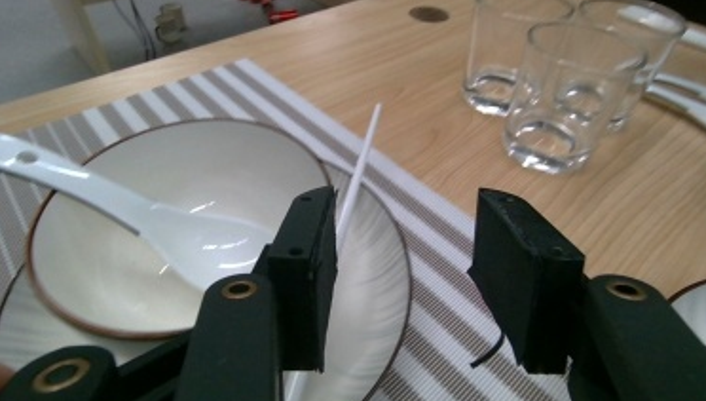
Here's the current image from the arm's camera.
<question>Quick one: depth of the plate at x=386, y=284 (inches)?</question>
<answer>It's about 8.0 in away.</answer>
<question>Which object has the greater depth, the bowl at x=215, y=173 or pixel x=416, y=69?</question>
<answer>That would be pixel x=416, y=69.</answer>
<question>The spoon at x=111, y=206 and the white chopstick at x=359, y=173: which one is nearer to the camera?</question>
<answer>The spoon is closest.</answer>
